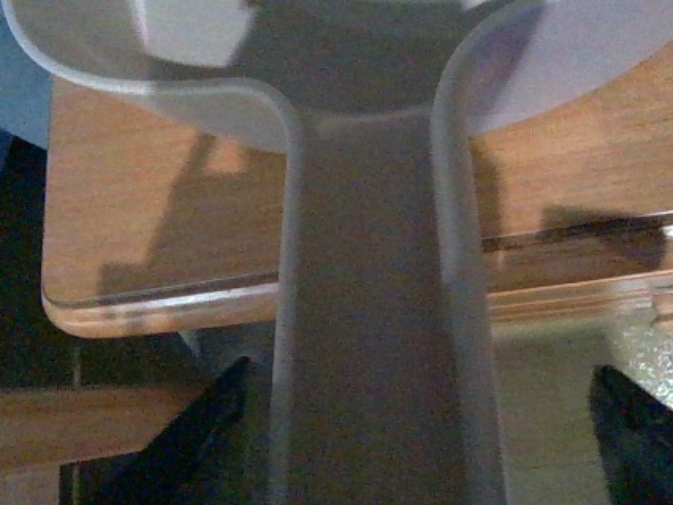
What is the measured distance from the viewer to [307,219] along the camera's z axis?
0.110 metres

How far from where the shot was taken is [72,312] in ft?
0.676

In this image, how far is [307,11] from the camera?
19.4 cm

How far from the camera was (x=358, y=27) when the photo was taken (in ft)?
0.613

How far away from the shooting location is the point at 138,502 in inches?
2.81

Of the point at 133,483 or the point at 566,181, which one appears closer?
the point at 133,483

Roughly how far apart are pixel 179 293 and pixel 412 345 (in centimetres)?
10.9

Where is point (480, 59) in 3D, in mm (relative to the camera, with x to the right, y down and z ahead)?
(25, -34, 110)

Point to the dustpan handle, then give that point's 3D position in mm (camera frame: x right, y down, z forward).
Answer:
[372, 322], at (6, 11, 101)

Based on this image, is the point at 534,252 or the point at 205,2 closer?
the point at 534,252

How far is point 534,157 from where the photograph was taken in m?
0.158

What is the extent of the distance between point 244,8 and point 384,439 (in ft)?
0.515

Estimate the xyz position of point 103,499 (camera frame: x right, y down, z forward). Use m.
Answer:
(-0.026, 0.028, 0.073)

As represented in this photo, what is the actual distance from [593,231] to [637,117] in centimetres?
3.0

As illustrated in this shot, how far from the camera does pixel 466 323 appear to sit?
0.297ft

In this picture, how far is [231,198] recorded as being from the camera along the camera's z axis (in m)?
0.189

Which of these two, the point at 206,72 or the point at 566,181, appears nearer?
the point at 566,181
